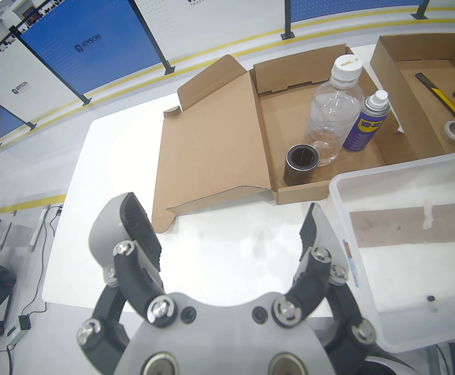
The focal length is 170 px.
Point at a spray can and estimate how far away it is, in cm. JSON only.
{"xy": [375, 111], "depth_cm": 23.5}
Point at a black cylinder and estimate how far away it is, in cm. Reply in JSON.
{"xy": [302, 158], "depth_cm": 28.4}
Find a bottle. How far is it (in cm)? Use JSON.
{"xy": [338, 99], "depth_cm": 20.2}
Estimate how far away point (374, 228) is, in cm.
26.4
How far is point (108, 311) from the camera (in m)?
0.07
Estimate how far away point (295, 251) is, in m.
0.29
